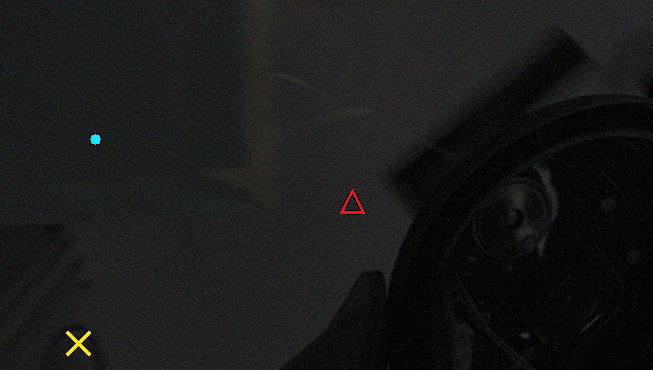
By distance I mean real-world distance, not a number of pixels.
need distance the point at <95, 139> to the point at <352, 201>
30.4 centimeters
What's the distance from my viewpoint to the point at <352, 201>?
78.7 centimeters
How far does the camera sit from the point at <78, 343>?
82.7 centimeters
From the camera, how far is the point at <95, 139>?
57.1 centimeters
